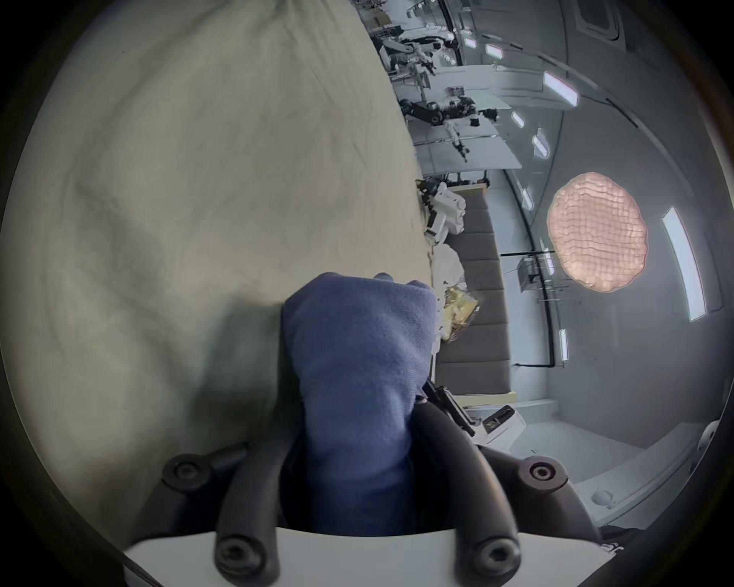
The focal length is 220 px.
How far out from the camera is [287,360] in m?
0.090

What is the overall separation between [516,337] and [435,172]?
14.920 feet

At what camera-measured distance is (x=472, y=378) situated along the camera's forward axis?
0.832m

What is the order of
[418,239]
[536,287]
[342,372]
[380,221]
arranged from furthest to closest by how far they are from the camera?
1. [536,287]
2. [418,239]
3. [380,221]
4. [342,372]

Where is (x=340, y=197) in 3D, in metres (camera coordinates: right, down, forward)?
(-0.020, -0.071, 0.149)

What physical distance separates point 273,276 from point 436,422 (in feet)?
0.276

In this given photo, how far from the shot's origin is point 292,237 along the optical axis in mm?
99

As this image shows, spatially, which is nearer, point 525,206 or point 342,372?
point 342,372

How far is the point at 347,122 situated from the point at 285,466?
24.7 cm

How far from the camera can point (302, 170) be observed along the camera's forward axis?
0.105 meters

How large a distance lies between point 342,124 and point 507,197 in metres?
8.676

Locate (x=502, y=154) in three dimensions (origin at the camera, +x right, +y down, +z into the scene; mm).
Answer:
(1883, -1943, 2228)

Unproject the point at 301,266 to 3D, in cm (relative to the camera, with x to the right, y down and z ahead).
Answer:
(-3.3, -1.4, 10.5)

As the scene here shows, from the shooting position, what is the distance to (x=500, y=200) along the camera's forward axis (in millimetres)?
6381

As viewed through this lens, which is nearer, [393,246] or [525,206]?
[393,246]

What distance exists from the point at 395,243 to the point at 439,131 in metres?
3.930

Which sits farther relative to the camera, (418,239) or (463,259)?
(463,259)

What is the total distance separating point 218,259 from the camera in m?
0.061

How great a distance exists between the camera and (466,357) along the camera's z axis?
870 mm

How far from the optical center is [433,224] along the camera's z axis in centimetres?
76.5

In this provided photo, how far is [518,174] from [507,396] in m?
8.800

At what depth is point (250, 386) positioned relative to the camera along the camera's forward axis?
0.069m

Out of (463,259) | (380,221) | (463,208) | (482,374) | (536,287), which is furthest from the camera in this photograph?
(536,287)
